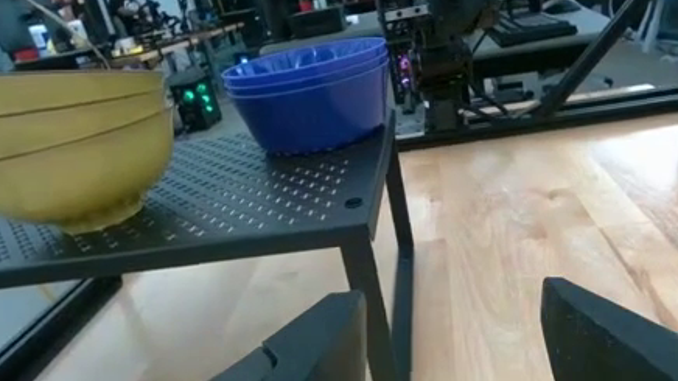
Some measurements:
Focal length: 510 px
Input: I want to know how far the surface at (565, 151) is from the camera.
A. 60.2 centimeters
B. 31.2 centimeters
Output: A
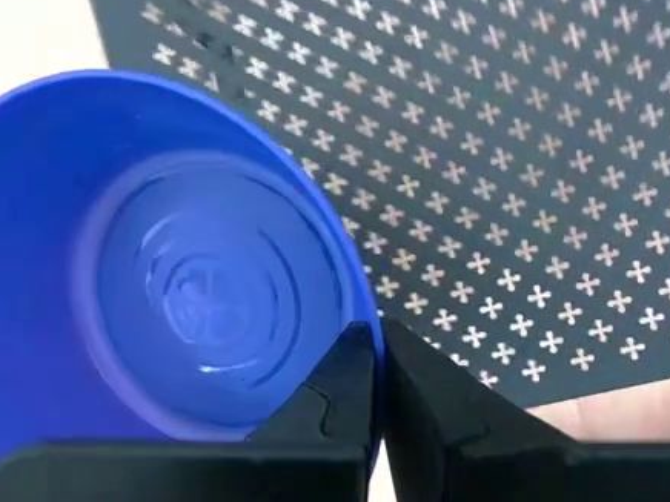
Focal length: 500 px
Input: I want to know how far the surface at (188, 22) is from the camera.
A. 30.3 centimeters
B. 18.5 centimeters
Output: B
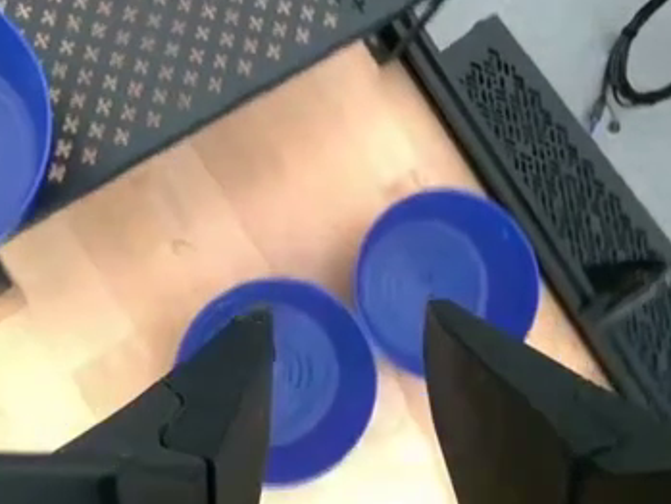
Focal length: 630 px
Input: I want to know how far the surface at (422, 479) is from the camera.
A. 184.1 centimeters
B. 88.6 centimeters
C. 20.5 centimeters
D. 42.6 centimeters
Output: D
